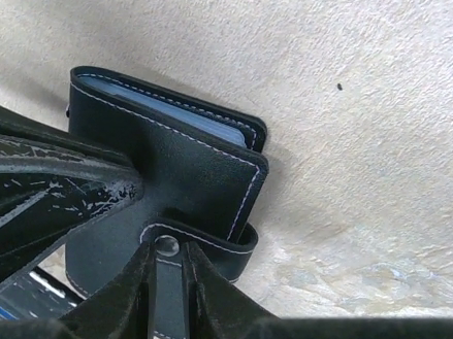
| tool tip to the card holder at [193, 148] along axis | 17 millimeters |
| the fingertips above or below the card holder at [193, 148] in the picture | below |
